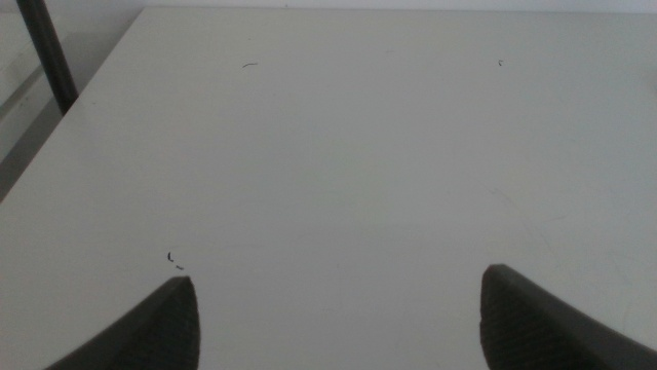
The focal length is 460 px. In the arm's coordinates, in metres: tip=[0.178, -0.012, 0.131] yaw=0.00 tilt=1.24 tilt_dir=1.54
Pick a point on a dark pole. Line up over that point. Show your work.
Dark pole: at (46, 57)
Going straight down, the gripper lands: below the image
Offset right in the image ≈ -0.224 m
Offset up in the image ≈ 0.288 m
Image right, in the arm's axes = (cos(yaw), sin(yaw)) = (cos(0.00), sin(0.00)) = (1.000, 0.000)
Image up, in the arm's axes = (-sin(yaw), cos(yaw)) = (0.000, 1.000)
Move = offset right × image right + offset up × image up = -0.224 × (1.000, 0.000) + 0.288 × (0.000, 1.000) = (-0.224, 0.288) m
New position = tip + move = (0.178, -0.012) + (-0.224, 0.288) = (-0.046, 0.276) m
Distance to move = √((-0.224)² + 0.288²) = 0.365 m
Lined up before moving (within 0.02 m)? 0.365 ≥ 0.02, so no
